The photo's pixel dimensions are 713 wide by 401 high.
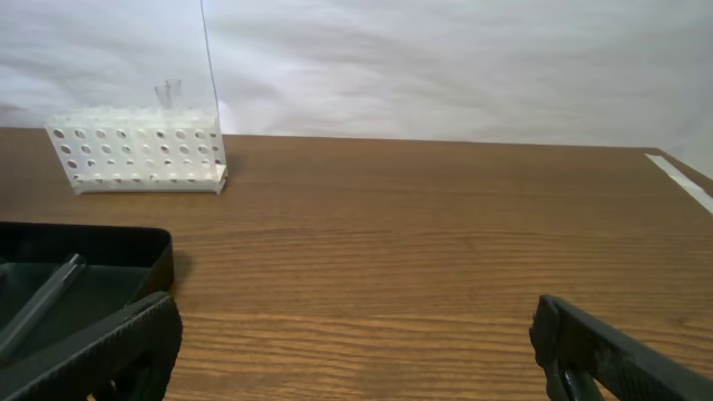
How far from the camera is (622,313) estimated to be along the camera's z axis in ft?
1.048

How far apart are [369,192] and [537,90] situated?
1.127 feet

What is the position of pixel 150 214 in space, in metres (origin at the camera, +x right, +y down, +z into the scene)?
(-0.234, 0.012, 0.418)

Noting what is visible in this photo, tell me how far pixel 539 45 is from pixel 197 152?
51.6cm

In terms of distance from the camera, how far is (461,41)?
548 millimetres

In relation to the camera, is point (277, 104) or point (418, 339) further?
point (277, 104)

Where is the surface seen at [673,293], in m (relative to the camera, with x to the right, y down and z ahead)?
(0.301, 0.084, 0.342)

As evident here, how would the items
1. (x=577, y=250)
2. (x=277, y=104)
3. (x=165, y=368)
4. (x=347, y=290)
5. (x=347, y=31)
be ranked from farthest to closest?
(x=277, y=104), (x=347, y=31), (x=577, y=250), (x=347, y=290), (x=165, y=368)

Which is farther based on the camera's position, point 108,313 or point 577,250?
point 577,250

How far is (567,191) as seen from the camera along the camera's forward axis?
0.500 m

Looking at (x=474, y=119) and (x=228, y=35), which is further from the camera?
(x=474, y=119)

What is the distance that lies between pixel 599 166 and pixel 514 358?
1.413 ft

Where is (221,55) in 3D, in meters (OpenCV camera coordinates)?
(-0.205, -0.229, 0.557)

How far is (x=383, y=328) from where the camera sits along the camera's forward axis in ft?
0.973

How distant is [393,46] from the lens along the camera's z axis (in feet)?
1.805

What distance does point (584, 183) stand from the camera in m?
0.521

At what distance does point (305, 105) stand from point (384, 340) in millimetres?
427

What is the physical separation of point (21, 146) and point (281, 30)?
435mm

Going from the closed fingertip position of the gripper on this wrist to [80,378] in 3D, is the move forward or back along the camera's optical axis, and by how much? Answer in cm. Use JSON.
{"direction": "back", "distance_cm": 3.3}

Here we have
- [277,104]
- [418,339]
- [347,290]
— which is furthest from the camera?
[277,104]

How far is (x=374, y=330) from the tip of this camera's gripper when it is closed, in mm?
208

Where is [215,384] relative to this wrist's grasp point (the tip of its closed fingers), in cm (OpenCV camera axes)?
(-9.7, 9.5, 15.2)

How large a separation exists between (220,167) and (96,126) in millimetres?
140

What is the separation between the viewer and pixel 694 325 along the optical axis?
311 millimetres

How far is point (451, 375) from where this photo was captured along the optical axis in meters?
0.263

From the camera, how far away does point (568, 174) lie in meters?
0.543

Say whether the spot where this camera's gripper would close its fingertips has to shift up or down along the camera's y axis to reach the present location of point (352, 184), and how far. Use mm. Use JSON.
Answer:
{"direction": "up", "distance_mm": 57}
